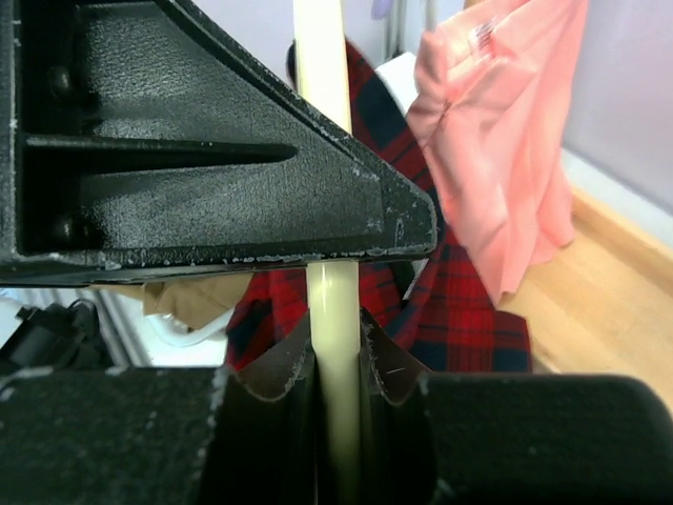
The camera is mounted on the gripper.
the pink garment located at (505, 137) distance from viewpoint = 41.8 centimetres
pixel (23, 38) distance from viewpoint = 7.7 centimetres
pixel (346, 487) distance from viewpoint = 9.5 centimetres
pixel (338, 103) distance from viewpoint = 10.7 centimetres
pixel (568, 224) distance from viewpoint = 53.8 centimetres
